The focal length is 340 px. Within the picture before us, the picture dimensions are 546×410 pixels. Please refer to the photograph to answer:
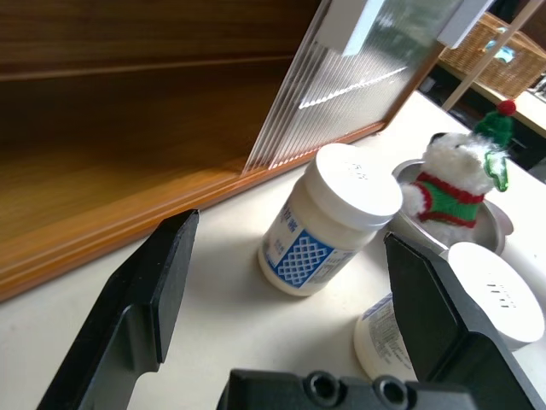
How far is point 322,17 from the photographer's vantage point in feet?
0.558

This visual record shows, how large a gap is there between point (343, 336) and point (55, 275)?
0.164 m

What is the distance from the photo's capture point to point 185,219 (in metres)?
0.097

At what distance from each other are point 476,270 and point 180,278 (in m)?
0.158

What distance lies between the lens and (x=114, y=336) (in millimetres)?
62

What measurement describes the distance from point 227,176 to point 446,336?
19.6cm

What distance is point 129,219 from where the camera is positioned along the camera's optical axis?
0.637ft

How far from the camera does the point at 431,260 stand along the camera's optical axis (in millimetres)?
88

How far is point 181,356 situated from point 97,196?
0.350ft

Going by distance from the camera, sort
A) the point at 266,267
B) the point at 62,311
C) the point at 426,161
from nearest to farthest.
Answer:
the point at 62,311 < the point at 266,267 < the point at 426,161

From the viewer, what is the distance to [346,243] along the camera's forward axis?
0.584ft

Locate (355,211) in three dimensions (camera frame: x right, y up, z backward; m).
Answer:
(0.040, -0.002, -0.162)

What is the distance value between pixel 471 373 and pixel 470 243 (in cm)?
13.7

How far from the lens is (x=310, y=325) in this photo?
203mm

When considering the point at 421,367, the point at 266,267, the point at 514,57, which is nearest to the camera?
the point at 421,367

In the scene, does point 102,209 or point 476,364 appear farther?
point 102,209

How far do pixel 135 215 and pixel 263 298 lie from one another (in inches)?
3.56

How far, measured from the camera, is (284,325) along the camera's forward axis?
19.7 cm

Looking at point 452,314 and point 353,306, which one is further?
point 353,306

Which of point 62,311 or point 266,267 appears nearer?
point 62,311

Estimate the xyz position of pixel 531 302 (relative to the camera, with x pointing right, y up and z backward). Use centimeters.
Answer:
(13.1, -4.9, -16.8)

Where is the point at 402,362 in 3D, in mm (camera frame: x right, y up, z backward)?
(70, -84, -181)

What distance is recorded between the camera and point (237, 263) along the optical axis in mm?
214
